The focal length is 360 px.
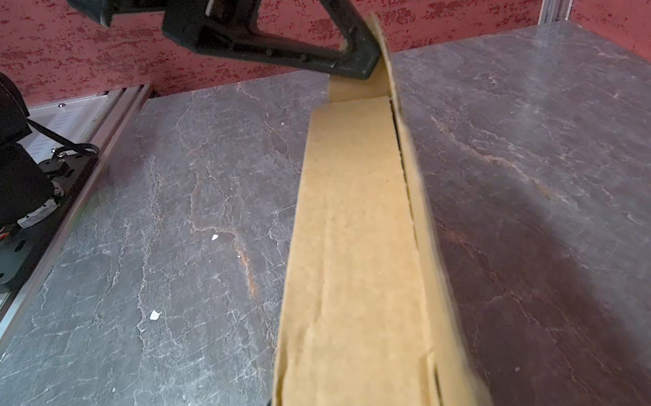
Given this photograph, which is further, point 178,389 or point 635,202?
point 635,202

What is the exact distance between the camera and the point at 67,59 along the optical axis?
615mm

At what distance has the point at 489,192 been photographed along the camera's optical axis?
1.039ft

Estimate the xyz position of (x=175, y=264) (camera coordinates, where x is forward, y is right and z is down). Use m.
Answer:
(0.321, -0.129, 0.051)

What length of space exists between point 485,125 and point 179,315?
35.6cm

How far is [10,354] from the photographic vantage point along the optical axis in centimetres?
28.4

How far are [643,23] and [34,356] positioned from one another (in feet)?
2.523

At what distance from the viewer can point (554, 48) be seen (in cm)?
50.8

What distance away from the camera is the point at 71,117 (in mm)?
584

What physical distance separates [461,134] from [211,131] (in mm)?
317

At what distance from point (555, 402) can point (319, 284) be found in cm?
18.2

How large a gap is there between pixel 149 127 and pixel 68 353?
1.062 ft

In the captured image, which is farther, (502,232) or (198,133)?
(198,133)

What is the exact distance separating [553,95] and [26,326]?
1.869ft

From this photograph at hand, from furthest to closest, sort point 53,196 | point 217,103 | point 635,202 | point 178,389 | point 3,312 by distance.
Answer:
point 217,103 > point 53,196 > point 3,312 > point 635,202 > point 178,389

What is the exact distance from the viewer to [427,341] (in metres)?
0.079

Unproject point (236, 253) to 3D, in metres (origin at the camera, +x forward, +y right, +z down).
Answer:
(0.319, -0.076, 0.042)

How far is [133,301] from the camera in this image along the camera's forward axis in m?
0.300

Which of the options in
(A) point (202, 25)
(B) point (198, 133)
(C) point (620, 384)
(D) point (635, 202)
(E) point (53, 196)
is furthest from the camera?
(B) point (198, 133)

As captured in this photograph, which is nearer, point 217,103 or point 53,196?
point 53,196

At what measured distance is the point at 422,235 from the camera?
0.099m

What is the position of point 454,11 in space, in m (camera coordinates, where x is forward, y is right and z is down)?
(0.620, 0.231, -0.317)

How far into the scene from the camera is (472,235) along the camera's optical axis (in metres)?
0.285
